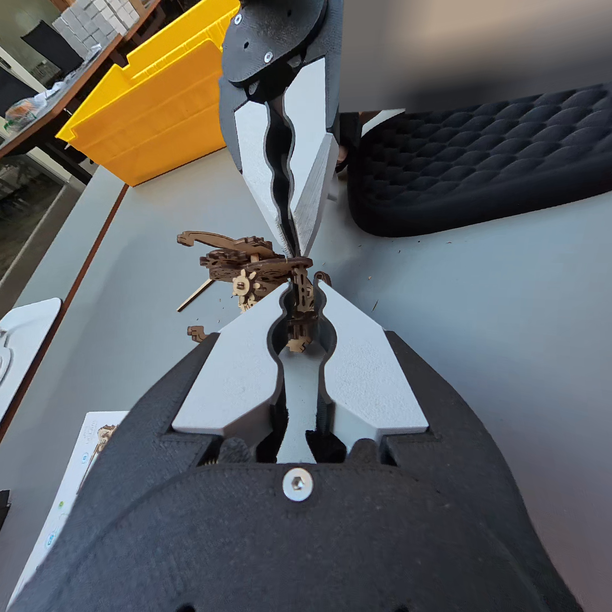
The estimated depth of the surface at [0, 127] from the camera is 311 cm.
The image puts the surface at [211, 248] at a depth of 28 cm.
The surface at [528, 142] lies at roughly 16 cm from the camera.
